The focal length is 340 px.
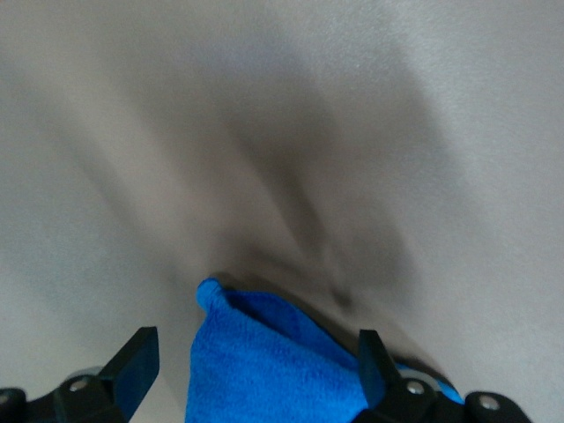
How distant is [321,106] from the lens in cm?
14.8

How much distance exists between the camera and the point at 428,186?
0.153m

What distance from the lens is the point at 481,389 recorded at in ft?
0.603

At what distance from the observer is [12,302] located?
0.213m

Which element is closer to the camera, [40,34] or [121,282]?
[40,34]

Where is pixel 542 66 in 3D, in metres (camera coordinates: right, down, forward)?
(0.100, -0.057, 0.131)

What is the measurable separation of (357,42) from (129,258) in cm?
15.8

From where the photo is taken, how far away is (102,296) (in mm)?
201

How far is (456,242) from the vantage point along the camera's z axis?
0.522ft

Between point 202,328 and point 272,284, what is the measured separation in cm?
4.2

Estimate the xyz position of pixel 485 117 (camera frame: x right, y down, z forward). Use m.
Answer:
(0.083, -0.039, 0.140)

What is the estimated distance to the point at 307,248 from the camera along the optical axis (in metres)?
0.171

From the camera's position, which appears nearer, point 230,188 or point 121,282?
point 230,188

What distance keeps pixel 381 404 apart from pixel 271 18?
0.145 meters

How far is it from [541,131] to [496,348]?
0.359 feet

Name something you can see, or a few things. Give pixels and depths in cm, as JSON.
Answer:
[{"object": "towel", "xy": [264, 370], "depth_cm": 16.0}]

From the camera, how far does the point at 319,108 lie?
0.149m

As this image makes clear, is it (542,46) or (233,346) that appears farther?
(233,346)
